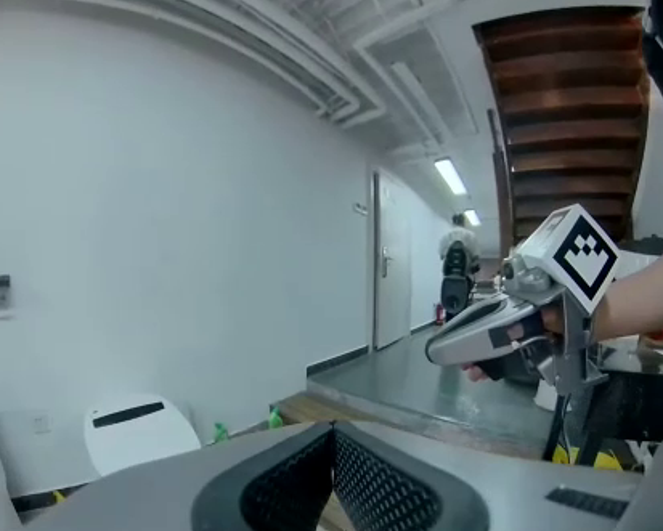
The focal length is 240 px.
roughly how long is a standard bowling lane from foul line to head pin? It's 60 feet, or about 18.3 metres.
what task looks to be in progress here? Operating handheld grippers, maybe recording a demo
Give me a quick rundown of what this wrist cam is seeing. It's an indoor space with white walls, exposed ceiling pipes and a hallway where a person stands near a door. On the right, an arm holds a handheld gripper device with a black-and-white marker cube on it, below the underside of a brown staircase. Dark textured gripper fingers show at the bottom edge, with a white rounded object by the wall on the left.
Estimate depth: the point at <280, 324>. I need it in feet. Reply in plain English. The camera depth at the point at <280, 324> is 5.2 ft.
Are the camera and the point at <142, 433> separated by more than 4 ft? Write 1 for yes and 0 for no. 0
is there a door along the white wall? Yes, a white one
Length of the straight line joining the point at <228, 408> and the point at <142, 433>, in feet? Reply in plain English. The point at <228, 408> and the point at <142, 433> are 2.2 ft apart.
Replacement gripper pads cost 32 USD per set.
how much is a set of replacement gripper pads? 32 USD
